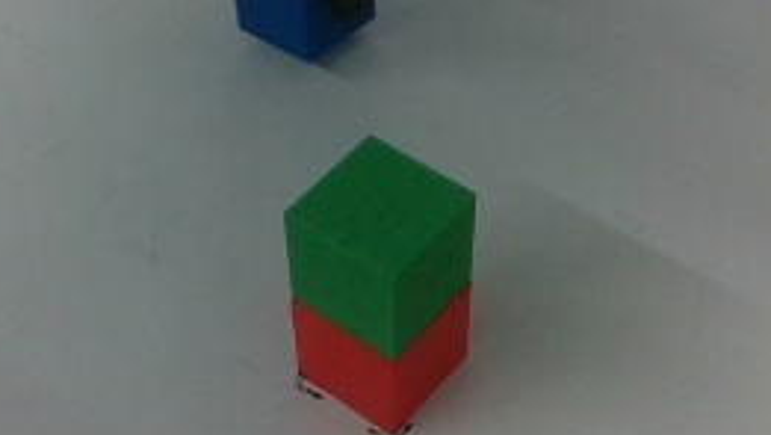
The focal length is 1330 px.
Question: how far away is the green cube from the camera in this shot
Give it in millimetres. A rough figure will do. Write numbers in words.
Answer: four hundred sixty-three millimetres

Question: Ignore everything else; how wide is the green cube, in millimetres? A rough figure will do. Write numbers in words.
Answer: sixty-eight millimetres

